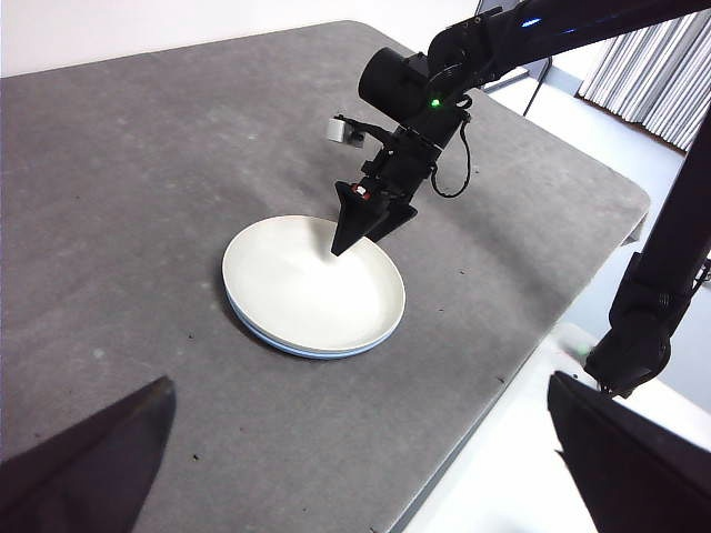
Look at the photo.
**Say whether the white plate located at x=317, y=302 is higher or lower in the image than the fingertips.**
Higher.

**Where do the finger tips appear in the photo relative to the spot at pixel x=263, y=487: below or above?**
Above.

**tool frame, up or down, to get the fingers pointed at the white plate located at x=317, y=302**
Down.

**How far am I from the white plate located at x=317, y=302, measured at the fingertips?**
437 millimetres.

